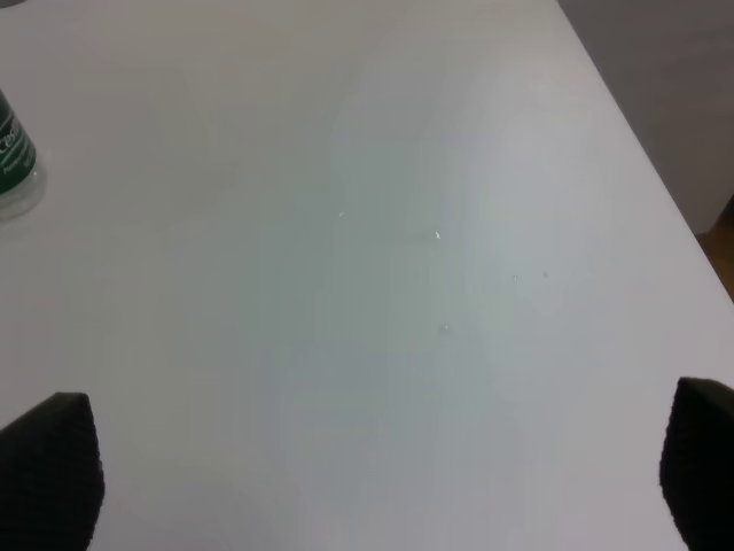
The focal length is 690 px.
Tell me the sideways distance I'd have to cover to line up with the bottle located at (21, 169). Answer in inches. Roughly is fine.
Left 9 in
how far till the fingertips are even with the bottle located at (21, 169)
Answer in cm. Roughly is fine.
~34 cm
